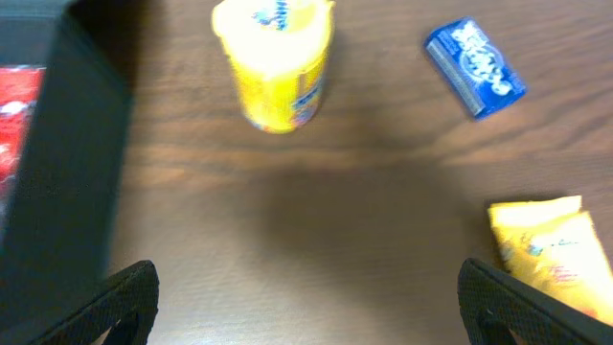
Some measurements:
<question>Next: overall length of the blue Oreo pack at pixel (488, 85). (in cm)</question>
<answer>7.7</answer>
<question>Which has more distance from the camera: the red packet at pixel (20, 78) or the blue Oreo pack at pixel (488, 85)?</question>
<answer>blue Oreo pack</answer>
<question>How far away does the lid at pixel (273, 33) sit from the point where this was shot, in cm?</question>
<answer>14.9</answer>
